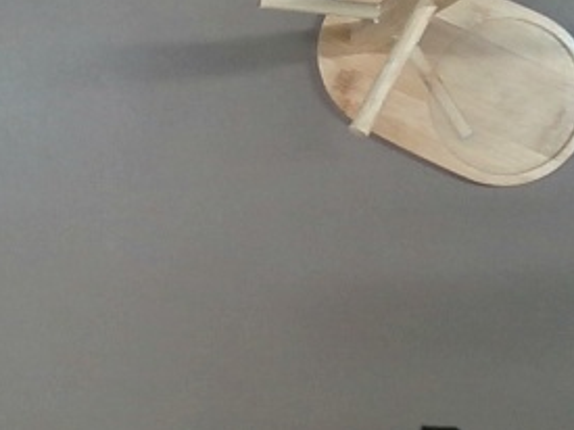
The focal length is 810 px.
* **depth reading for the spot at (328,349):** 64.8 cm
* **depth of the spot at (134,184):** 62.5 cm
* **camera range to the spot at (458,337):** 65.4 cm
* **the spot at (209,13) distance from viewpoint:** 61.6 cm
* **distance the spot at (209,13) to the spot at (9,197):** 21.2 cm
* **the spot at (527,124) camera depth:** 63.1 cm
